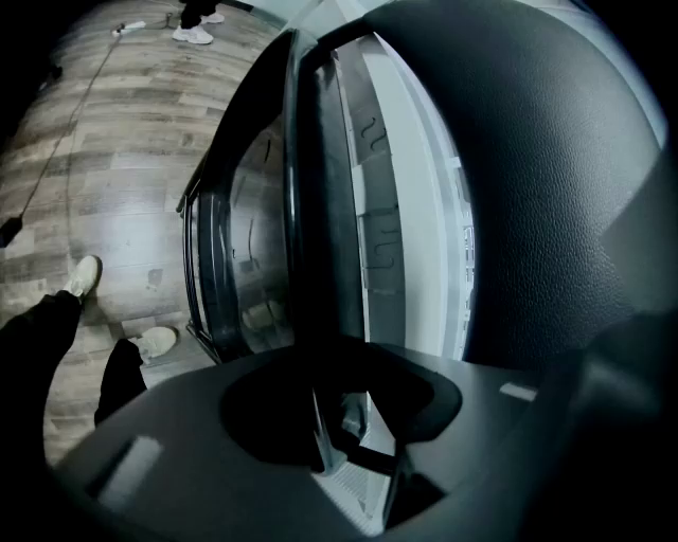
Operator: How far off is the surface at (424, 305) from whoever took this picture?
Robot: around 10.6 cm
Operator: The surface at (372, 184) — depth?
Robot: around 12.3 cm
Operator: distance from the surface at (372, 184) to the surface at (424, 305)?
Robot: around 10.4 cm
